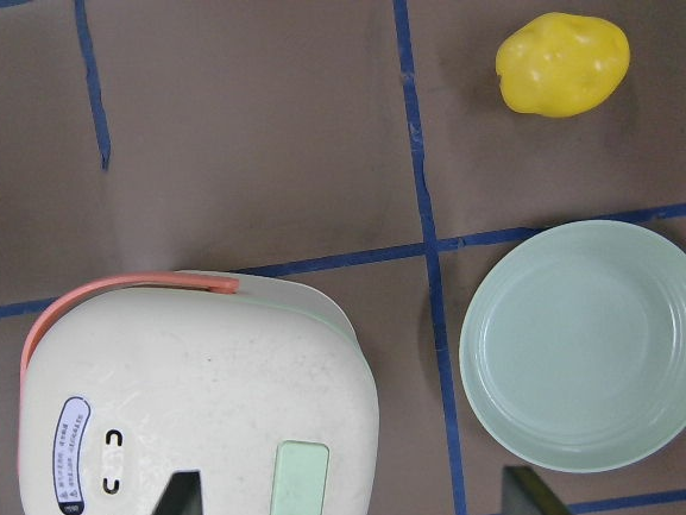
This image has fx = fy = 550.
<question>Is the button within a radius of 10 in around the gripper fingertips? Yes or no?</question>
<answer>yes</answer>
